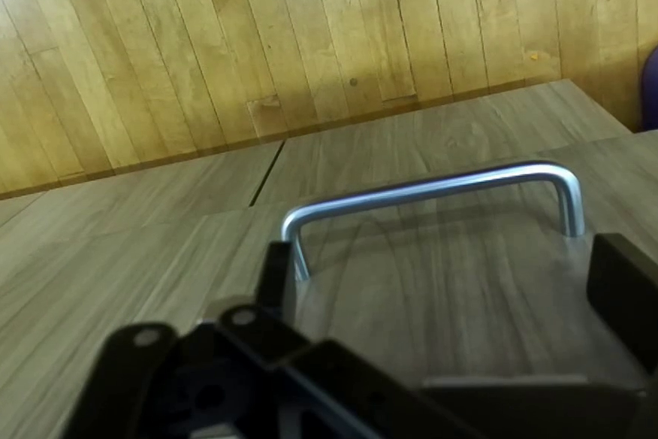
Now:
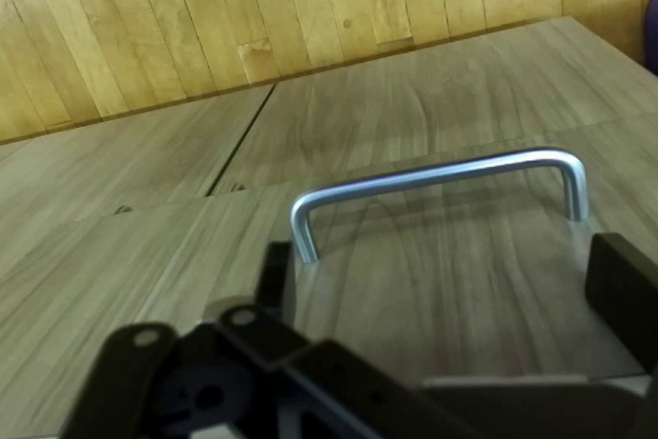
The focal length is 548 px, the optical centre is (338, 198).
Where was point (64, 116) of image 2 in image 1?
[77, 167]
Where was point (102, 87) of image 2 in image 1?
[115, 140]
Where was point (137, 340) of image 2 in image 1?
on the gripper
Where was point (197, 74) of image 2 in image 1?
[208, 129]
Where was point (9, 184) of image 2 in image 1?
[25, 241]
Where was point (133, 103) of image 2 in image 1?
[144, 155]
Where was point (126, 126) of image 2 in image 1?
[139, 181]
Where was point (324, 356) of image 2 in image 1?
on the gripper
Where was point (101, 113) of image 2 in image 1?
[112, 164]
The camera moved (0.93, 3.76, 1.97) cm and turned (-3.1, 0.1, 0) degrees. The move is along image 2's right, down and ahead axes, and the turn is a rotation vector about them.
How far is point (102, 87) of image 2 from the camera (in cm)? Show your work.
Match in image 1: (115, 140)
Lens distortion: small
Corrected for the turn = (115, 140) rotated by (3.1, -0.1, 0) degrees = (112, 110)
Disparity in y = 110 - 87 = 23 px
Pixels from centre = 110 - 198 = -88 px
Depth = (focal length * move down - pixels from centre * move ahead) / disparity = (548 * 3.76 - (-88) * 1.97) / 23 = (2060.48 - (-173.36)) / 23 = 2233.84 / 23 = 97.1 cm
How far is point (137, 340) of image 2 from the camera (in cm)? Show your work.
Match in image 1: it moves with the camera, so can't triangulate
Depth by eye ≈ 10.6 cm
